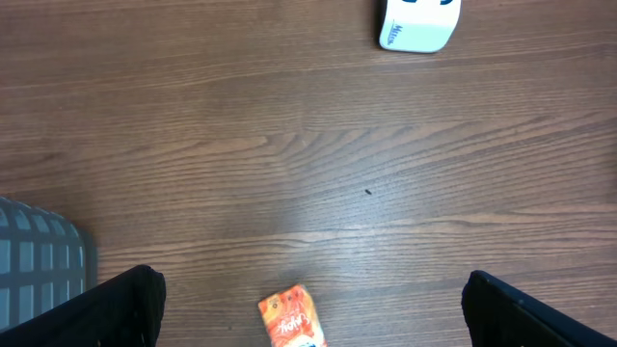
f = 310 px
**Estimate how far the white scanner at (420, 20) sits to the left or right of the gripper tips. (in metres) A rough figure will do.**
right: 0.13 metres

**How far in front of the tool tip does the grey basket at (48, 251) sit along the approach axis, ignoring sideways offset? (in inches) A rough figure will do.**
5 inches

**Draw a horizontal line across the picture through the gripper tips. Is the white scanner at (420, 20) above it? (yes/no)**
yes

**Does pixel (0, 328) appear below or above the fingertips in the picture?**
below

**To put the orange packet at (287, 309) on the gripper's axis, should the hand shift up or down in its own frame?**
down

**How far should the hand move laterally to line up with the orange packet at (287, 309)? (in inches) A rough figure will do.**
left: 1 inch

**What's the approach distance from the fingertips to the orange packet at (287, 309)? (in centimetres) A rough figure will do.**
16 centimetres

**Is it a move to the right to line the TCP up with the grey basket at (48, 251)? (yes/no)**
no

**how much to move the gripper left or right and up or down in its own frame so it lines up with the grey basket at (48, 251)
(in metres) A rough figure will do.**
left: 0.22 metres; down: 0.10 metres

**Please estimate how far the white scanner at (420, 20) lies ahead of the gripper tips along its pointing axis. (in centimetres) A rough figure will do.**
35 centimetres

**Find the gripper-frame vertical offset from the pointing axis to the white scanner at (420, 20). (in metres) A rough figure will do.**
up: 0.07 metres

